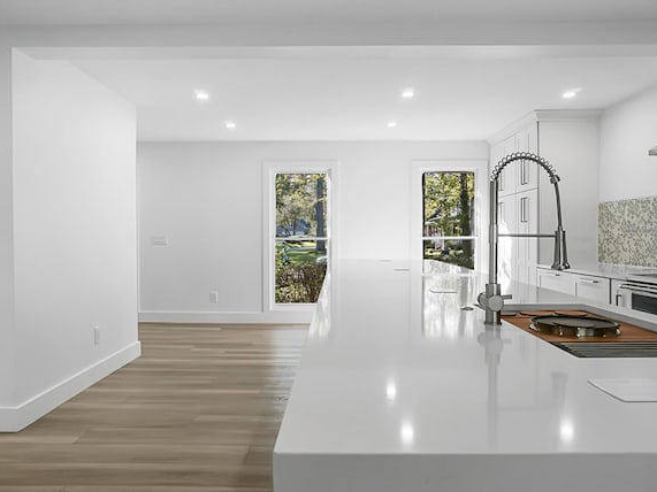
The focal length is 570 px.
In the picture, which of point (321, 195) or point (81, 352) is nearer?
point (81, 352)

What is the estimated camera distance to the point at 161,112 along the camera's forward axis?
18.5ft

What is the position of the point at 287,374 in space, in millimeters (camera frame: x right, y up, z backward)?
(-342, -1058, -4668)

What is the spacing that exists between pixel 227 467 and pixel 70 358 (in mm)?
1835

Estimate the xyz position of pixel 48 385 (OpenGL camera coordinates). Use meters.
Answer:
(-1.83, -0.92, -3.71)

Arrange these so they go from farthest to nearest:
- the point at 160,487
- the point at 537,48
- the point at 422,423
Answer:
the point at 537,48 > the point at 160,487 > the point at 422,423

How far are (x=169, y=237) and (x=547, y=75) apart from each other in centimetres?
504

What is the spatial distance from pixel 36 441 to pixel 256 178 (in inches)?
187

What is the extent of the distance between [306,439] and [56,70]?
12.6ft

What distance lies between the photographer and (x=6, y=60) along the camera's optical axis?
326 cm

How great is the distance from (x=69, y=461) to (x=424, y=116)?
4506 mm

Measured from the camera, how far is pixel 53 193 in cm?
373

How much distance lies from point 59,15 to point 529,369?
10.2ft

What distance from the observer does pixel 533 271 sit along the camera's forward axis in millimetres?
5877

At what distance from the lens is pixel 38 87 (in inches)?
140

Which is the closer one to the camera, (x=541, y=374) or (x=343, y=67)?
(x=541, y=374)

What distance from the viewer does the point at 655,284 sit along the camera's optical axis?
3795 millimetres

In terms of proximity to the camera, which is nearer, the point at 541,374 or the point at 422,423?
the point at 422,423

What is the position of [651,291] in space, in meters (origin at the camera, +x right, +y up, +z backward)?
(2.15, -0.30, -3.75)

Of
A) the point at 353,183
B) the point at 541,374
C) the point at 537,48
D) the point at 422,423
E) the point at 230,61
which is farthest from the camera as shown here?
the point at 353,183

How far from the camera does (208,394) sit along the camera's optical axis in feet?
13.4

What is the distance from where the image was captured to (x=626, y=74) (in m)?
4.37

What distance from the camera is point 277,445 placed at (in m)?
0.64
